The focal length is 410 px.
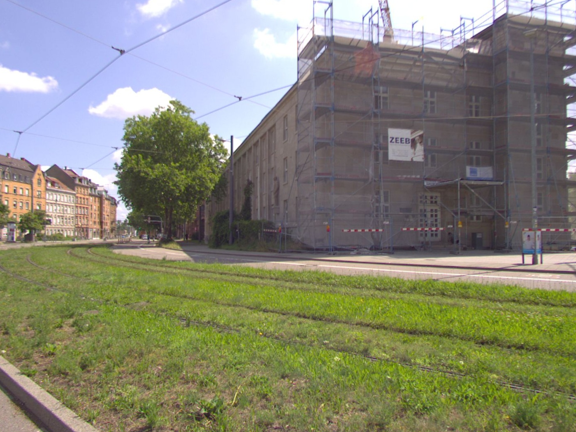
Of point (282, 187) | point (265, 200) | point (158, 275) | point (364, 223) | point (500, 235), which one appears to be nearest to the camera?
point (158, 275)

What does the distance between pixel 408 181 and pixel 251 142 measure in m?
25.2

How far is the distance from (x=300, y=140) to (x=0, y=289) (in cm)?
1957

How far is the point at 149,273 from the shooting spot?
566 inches

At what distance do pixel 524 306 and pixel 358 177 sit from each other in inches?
676

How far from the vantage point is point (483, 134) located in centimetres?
2926

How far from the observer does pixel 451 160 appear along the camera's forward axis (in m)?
28.4

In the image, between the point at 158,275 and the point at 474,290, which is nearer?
the point at 474,290

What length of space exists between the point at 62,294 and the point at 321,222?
19045 millimetres

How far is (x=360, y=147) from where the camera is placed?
25429 mm

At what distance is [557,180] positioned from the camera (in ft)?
89.0

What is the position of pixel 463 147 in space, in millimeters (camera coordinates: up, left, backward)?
(4497, -11937, -28710)

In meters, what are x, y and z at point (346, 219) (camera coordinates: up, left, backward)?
(-0.21, -3.63, -25.87)

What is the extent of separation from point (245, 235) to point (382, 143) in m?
13.3

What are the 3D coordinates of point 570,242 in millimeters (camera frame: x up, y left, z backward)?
(-1666, -18041, -27301)

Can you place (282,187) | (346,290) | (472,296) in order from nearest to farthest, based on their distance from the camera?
1. (472,296)
2. (346,290)
3. (282,187)

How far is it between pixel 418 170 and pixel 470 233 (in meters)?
5.67

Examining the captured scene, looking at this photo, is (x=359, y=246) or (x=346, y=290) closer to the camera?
(x=346, y=290)

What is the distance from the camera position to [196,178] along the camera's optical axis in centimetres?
4663

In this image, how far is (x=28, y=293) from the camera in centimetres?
961

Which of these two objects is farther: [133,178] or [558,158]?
[133,178]

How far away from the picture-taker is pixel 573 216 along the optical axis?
89.3 ft

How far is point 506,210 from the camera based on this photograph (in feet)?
78.0
